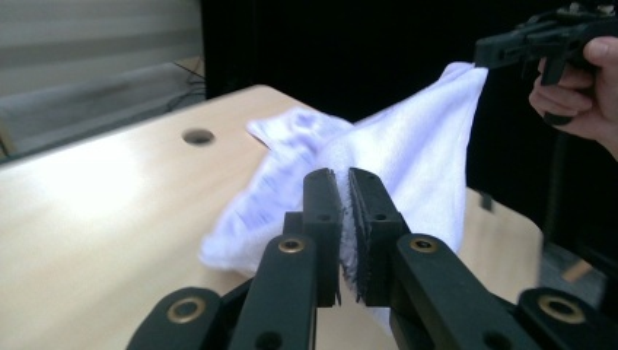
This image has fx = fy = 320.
Q1. I'd like to know the distance between the spot at [417, 117] and the spot at [238, 305]. Give it in centimetres. Reply in plain English.
A1. About 13.1cm apart.

Q2. From the camera's viewpoint, is the spot at [48, 309] closer in than the spot at [499, 146]?
A2. yes

Q3. distance the spot at [147, 247] and the spot at [499, 146]
Give it in centimetres. Reply in plain English.
A3. Roughly 109.4cm in a straight line.

Q4. how far apart the spot at [48, 309] and the spot at [166, 267]
Give it in centimetres. Reply in plain English.
A4. Straight line: 9.8cm.

Q5. Along the viewing direction, how far away is the spot at [142, 35] in centimetres? Reply in plain English.
A5. The camera is 151.0cm from the spot at [142, 35].

Q6. please estimate depth for the spot at [417, 117]
Give it in centimetres. Reply in plain English.
A6. Estimated at 16.0cm.

Q7. Please tell me the depth of the spot at [166, 267] as seen from the camera. Give it in centimetres. Reply in plain English.
A7. The camera is 32.7cm from the spot at [166, 267].

Q8. distance from camera to the spot at [147, 247] in centimetres? Reply in plain English.
A8. Close to 34.1cm.

